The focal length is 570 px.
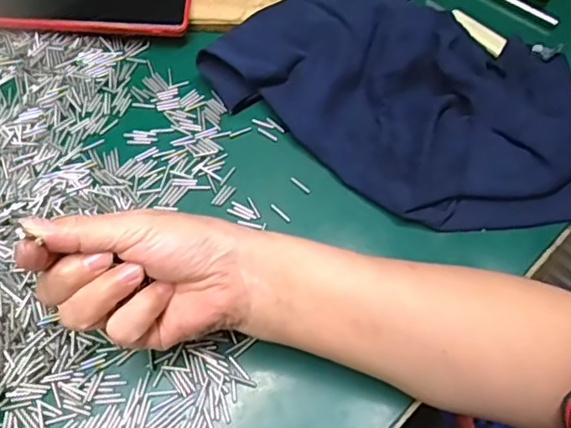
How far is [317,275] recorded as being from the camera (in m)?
0.30

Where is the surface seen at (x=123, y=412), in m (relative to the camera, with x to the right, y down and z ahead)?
(-0.093, 0.113, 0.328)

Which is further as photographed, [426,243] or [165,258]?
[426,243]

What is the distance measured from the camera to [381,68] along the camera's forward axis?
0.43m

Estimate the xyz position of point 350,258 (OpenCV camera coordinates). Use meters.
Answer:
(0.036, 0.024, 0.316)

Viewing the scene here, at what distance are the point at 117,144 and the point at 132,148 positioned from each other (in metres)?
0.01

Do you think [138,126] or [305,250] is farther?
[138,126]

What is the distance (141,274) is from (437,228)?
20.5cm

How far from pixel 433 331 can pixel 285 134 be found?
0.18 m

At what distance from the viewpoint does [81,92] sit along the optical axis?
42.5 centimetres

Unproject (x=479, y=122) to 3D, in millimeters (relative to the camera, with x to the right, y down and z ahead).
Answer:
(139, -66, 408)

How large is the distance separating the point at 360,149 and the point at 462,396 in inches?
7.06

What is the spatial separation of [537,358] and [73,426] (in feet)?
0.84

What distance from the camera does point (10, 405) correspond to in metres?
0.32

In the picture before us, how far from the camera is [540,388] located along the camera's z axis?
30.4 cm

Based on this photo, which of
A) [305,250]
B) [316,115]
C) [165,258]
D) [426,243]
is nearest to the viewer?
[165,258]

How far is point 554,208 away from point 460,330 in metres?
0.15

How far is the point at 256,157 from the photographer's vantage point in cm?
41.1

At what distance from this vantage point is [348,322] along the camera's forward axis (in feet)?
1.01

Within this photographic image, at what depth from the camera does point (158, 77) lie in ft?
1.44

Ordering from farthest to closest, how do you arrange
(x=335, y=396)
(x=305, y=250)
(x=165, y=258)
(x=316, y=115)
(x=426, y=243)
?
(x=316, y=115) > (x=426, y=243) > (x=335, y=396) > (x=305, y=250) > (x=165, y=258)

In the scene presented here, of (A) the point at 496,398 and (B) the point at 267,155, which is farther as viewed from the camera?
(B) the point at 267,155

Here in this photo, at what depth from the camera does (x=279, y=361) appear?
351 mm
